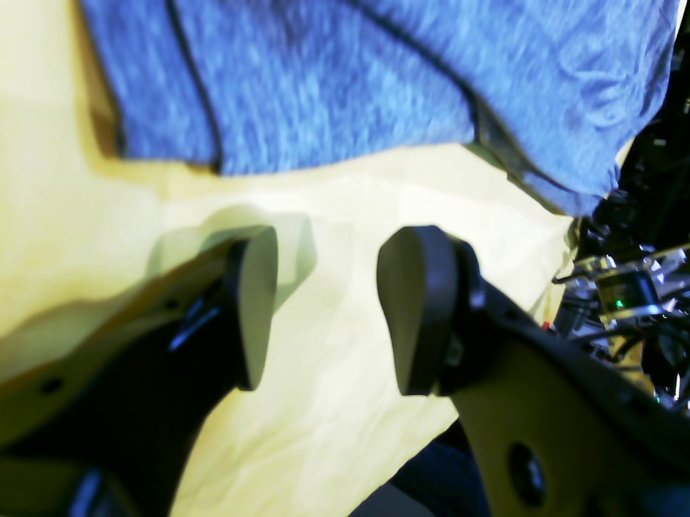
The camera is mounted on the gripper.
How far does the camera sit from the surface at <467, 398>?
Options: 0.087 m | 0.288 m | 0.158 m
0.087 m
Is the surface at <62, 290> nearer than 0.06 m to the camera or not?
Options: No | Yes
No
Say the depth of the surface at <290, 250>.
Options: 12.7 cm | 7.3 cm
12.7 cm
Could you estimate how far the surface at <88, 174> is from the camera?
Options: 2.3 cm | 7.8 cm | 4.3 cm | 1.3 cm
7.8 cm
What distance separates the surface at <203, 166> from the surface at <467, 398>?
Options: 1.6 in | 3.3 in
3.3 in
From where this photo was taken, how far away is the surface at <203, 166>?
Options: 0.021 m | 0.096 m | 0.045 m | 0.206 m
0.096 m
